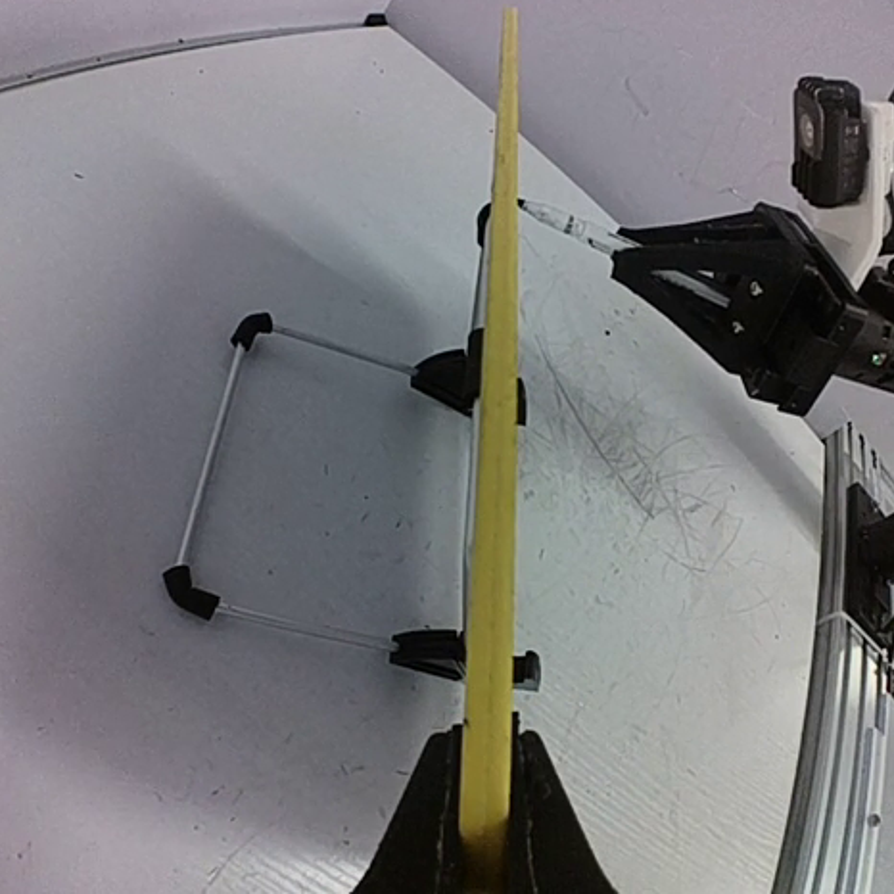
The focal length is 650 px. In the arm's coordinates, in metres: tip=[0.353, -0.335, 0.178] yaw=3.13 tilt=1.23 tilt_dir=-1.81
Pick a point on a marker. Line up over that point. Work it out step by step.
Marker: at (712, 298)
Going straight down, the gripper lands at: (242, 814)
Offset right in the picture ≈ 0.132 m
Offset up in the picture ≈ 0.216 m
Picture right, in the arm's axes = (cos(yaw), sin(yaw)) = (cos(3.13), sin(3.13)) = (-1.000, 0.012)
Picture up, in the arm's axes = (-sin(yaw), cos(yaw)) = (-0.012, -1.000)
Move = offset right × picture right + offset up × picture up = 0.132 × (-1.000, 0.012) + 0.216 × (-0.012, -1.000) = (-0.135, -0.214) m
New position = tip + move = (0.353, -0.335) + (-0.135, -0.214) = (0.218, -0.549) m
Length of the move = √((-0.135)² + (-0.214)²) = 0.253 m
Already lined up (within 0.02 m)? 0.253 ≥ 0.02, so no
